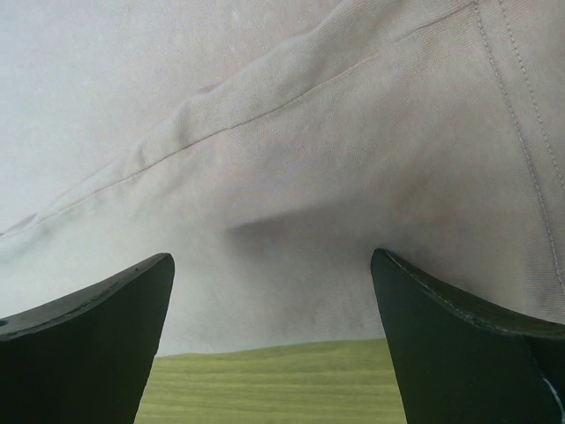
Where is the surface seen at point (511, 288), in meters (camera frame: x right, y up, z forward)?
(0.086, -0.028, 0.131)

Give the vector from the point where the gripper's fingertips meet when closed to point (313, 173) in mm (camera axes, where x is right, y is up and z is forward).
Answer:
(18, 36, -3)

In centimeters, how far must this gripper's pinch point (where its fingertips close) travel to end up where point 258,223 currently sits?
2.3

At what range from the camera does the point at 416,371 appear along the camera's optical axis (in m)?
0.103

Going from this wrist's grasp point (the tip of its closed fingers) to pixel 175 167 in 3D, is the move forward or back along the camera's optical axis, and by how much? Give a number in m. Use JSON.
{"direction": "forward", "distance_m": 0.024}

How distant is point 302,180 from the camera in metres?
0.150

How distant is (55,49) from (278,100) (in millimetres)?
128

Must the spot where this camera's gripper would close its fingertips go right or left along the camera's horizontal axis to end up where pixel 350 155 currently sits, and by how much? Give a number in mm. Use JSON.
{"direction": "right", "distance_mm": 31}

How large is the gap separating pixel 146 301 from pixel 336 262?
0.080 metres

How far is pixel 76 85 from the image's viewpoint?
18.0 cm

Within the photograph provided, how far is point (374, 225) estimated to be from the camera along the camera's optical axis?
5.66 inches

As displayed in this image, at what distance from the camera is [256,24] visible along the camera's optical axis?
0.443 ft

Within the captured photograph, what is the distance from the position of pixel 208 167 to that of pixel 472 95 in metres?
0.112

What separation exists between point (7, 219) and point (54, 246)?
46mm

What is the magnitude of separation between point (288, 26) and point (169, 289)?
113 millimetres

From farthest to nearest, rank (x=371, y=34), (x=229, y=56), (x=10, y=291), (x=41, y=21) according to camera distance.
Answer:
1. (x=10, y=291)
2. (x=41, y=21)
3. (x=229, y=56)
4. (x=371, y=34)

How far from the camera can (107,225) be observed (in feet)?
0.679

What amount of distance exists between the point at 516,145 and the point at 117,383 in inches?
5.74

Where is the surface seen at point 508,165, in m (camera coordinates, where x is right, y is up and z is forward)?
(0.077, 0.017, 0.118)

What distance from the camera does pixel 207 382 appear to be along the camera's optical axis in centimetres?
22.1

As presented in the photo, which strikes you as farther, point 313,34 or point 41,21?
point 41,21

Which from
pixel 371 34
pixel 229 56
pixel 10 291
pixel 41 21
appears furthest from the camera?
pixel 10 291

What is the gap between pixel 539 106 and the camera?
11.0cm

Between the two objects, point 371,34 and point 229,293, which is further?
point 229,293

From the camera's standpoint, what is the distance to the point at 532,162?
0.115 metres

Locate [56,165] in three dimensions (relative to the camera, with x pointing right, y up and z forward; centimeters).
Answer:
(-13.7, 2.9, 20.7)

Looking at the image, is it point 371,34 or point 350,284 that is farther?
point 350,284
